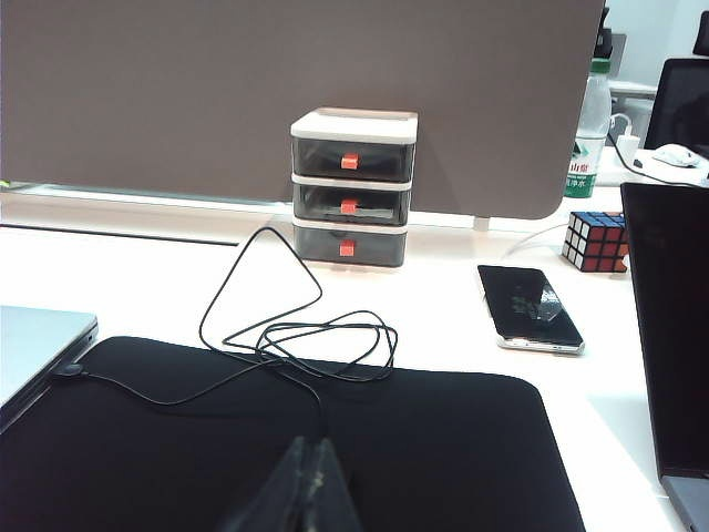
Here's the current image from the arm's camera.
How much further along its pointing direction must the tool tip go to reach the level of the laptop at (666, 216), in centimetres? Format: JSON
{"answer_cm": 24.6}
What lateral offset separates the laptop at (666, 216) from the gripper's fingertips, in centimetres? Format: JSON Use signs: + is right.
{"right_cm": 20.7}
